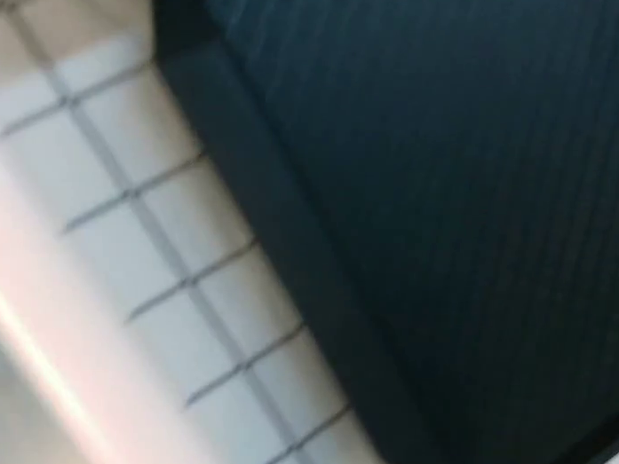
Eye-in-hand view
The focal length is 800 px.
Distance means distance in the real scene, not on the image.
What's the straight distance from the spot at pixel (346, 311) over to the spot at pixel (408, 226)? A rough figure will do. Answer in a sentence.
Measured in 3D, the distance from the spot at pixel (346, 311) to the spot at pixel (408, 226) is 0.05 metres.
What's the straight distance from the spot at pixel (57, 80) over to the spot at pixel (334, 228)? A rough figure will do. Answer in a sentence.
Measured in 3D, the distance from the spot at pixel (57, 80) to the spot at pixel (334, 228) is 0.11 metres.
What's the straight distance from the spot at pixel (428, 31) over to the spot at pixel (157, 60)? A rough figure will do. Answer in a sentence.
Measured in 3D, the distance from the spot at pixel (428, 31) to the spot at pixel (157, 60) is 0.11 metres.
